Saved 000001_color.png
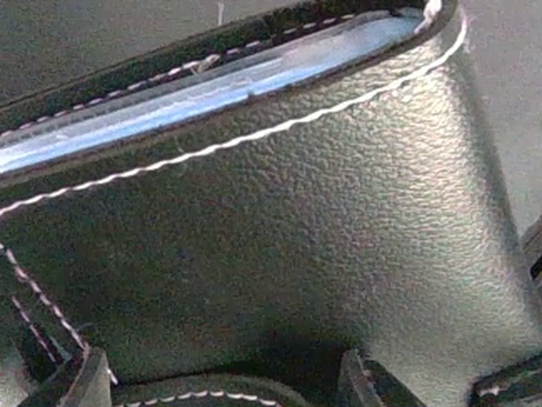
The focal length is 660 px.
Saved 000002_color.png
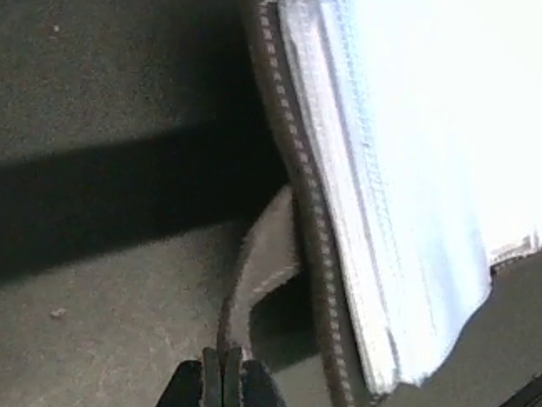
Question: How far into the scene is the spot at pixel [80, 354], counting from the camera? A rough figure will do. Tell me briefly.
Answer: 14 centimetres, roughly.

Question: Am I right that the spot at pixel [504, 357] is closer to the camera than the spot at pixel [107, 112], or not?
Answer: No.

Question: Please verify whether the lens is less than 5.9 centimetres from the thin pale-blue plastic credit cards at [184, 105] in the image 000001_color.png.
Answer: No.

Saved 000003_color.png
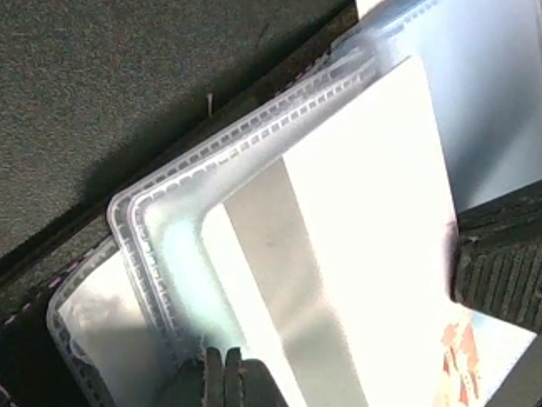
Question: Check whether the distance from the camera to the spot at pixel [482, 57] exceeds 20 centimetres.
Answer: No.

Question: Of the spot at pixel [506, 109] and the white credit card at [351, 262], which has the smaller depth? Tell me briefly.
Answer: Looks like the white credit card at [351, 262].

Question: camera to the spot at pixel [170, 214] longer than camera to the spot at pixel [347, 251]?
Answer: No.

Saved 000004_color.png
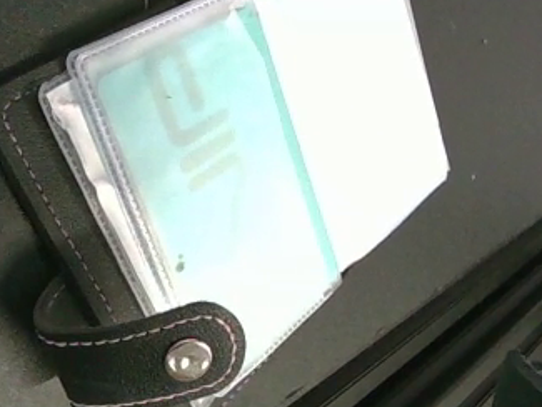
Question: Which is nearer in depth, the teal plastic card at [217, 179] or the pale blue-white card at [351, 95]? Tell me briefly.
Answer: The teal plastic card is nearer the lens.

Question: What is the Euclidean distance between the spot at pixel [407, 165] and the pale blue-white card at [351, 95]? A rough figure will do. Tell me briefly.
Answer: It comes to 4 centimetres.

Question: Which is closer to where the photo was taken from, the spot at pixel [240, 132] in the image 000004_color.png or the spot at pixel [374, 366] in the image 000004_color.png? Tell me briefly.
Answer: The nearer one is the spot at pixel [240, 132] in the image 000004_color.png.

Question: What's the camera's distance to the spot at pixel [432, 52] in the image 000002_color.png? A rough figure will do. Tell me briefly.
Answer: About 16 centimetres.

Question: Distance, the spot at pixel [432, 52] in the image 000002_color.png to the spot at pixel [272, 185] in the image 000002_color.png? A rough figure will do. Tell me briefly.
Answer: Somewhere around 5 centimetres.

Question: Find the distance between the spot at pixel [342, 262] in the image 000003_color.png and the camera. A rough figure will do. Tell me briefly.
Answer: Close to 11 centimetres.

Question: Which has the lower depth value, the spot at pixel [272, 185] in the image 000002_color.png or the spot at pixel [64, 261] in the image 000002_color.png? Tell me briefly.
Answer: Should be the spot at pixel [64, 261] in the image 000002_color.png.

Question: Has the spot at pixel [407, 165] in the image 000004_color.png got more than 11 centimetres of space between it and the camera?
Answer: Yes.

